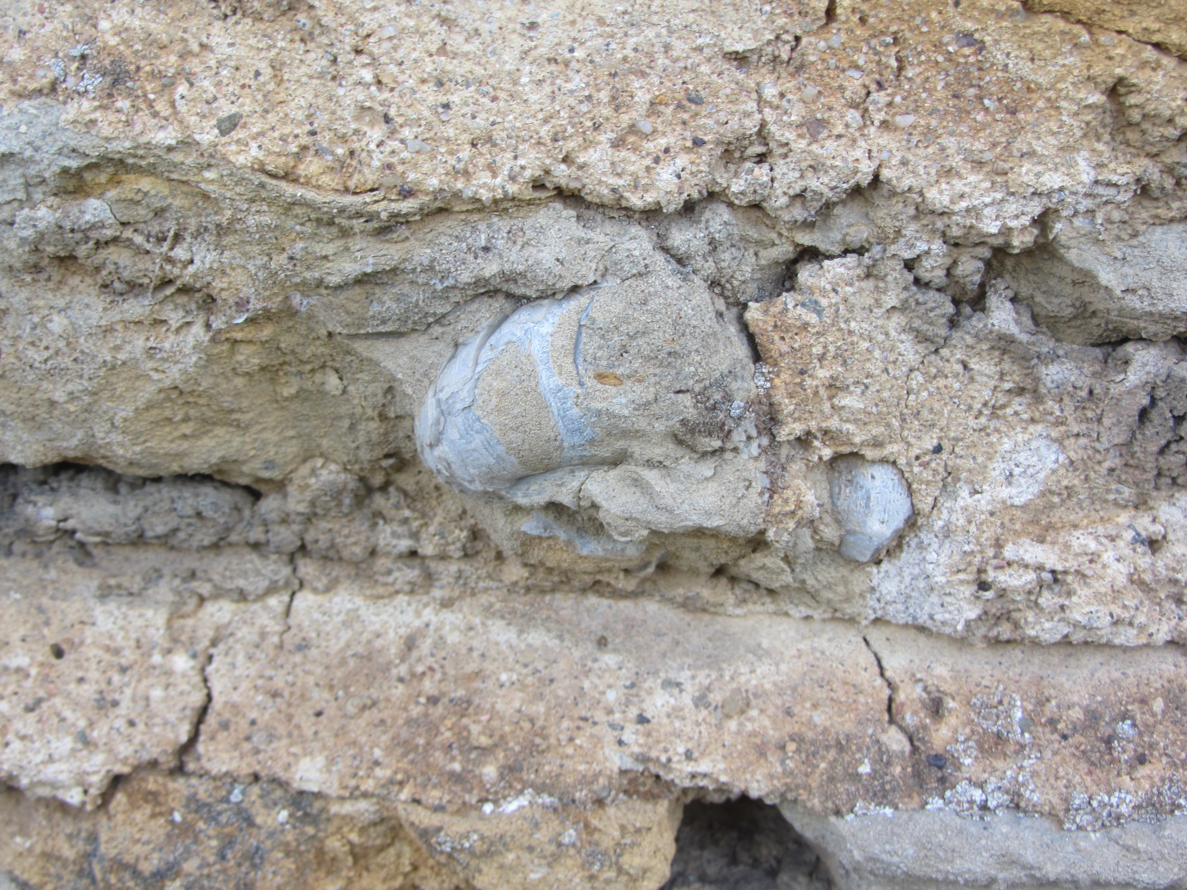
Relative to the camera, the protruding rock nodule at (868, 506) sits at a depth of 6.8 inches.
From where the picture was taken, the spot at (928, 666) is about 7.4 inches away.
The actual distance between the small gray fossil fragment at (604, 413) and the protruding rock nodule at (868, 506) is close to 2.2 inches.
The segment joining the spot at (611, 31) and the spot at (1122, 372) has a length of 4.4 inches.
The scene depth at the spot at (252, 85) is 6.3 inches.
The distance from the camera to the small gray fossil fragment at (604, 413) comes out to 6.2 inches.
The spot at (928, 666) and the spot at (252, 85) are 6.7 inches apart.
